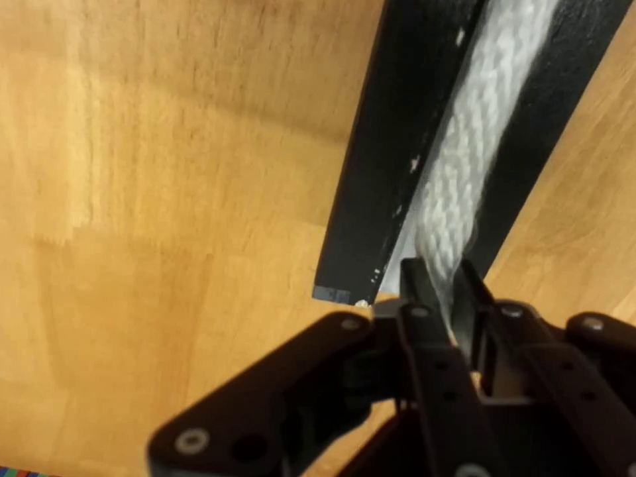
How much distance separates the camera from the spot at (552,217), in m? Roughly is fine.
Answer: About 0.24 m.
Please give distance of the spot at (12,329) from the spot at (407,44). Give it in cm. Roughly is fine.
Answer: Around 31 cm, point to point.
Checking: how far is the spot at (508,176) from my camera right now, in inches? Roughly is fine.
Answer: I'd estimate 7 in.
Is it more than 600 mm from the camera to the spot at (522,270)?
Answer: no
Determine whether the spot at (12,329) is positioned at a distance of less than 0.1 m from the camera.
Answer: no
